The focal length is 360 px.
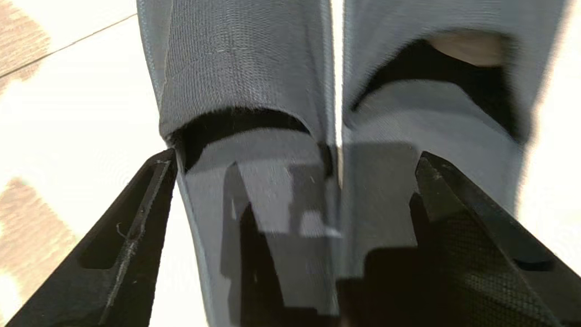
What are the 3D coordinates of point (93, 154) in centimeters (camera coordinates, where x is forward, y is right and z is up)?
(21.7, -12.5, 0.6)

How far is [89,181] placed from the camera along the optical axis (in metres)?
0.22

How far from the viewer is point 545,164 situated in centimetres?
18.7

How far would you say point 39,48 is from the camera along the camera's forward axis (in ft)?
0.73

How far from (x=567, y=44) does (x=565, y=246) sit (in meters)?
0.10

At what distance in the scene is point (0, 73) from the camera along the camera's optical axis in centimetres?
22.6

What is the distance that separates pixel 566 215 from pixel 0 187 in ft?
1.11

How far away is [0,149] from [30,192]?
0.120ft

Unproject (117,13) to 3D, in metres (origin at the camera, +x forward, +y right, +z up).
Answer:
(0.216, -0.108, 0.093)

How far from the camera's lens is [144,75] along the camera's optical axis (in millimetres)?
213

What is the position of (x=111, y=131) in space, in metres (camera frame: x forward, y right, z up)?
(0.216, -0.112, 0.020)

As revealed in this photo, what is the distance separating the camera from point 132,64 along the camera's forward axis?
214 mm

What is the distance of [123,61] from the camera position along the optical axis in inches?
8.47

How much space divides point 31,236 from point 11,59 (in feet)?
0.39

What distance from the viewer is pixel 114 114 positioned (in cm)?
21.6

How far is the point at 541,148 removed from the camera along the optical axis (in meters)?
0.19

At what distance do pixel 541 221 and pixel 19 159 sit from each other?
0.31 metres

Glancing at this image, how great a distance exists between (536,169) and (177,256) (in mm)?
203
